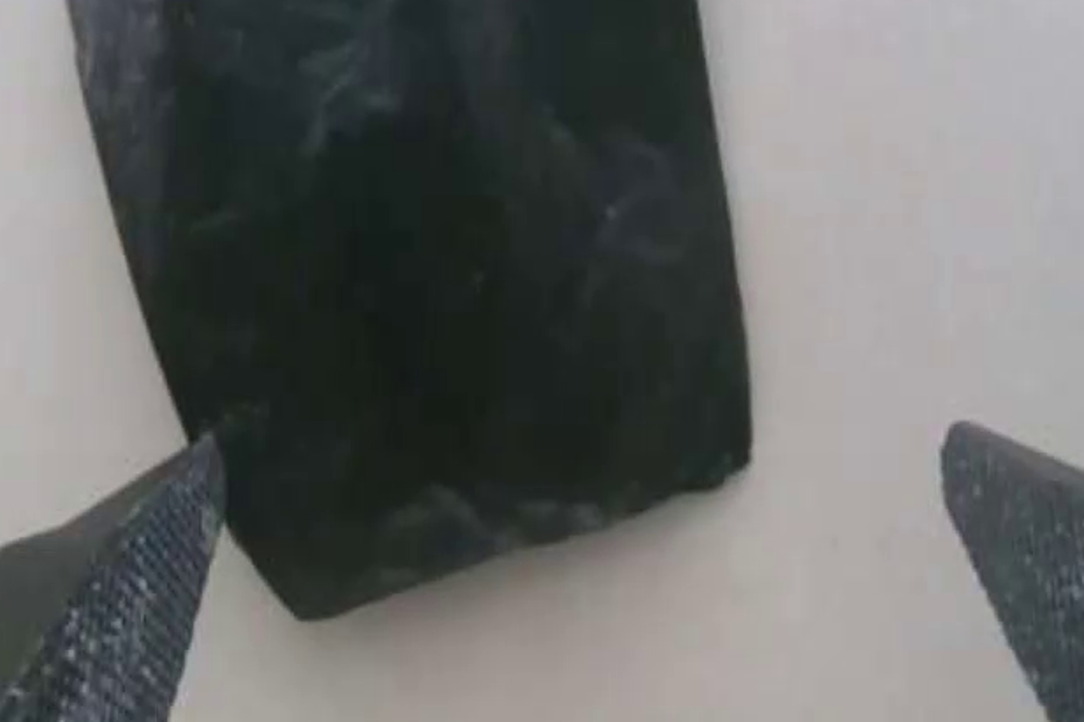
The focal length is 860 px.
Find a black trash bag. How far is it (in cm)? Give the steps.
Location: (391, 57)
Opposite edges: (118, 227), (715, 138)
Apparent span = sqrt((715 - 118)^2 + (227 - 138)^2) = 604 px
Real span ≈ 29.2 cm
Depth = focal length * real span / apparent span = 860 * 29.2 / 604 = 41.6 cm
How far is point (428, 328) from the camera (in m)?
0.428
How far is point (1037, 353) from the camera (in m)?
0.435
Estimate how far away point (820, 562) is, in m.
0.488
